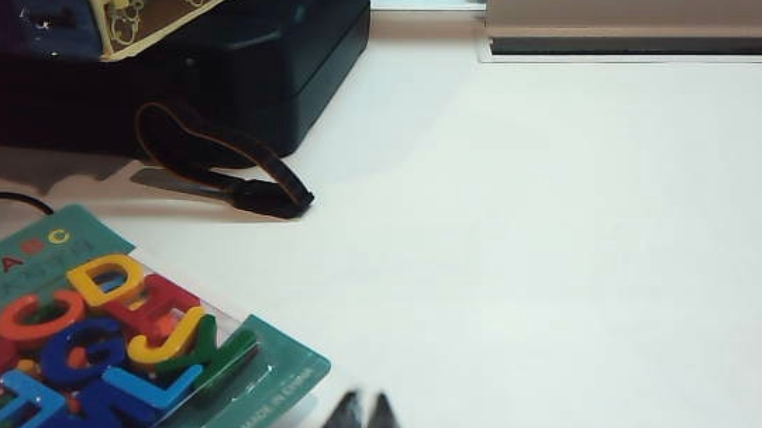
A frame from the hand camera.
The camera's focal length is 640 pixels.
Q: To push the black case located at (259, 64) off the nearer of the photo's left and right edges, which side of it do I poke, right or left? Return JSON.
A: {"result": "right"}
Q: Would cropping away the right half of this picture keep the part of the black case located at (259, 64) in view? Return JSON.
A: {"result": "yes"}
